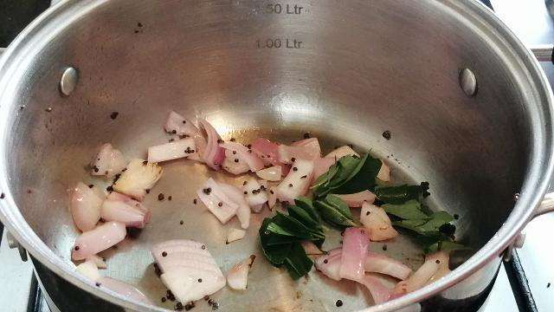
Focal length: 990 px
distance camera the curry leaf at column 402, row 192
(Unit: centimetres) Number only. 42.6
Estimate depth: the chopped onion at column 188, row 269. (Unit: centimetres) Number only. 40.1
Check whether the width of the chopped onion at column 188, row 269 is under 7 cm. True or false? True
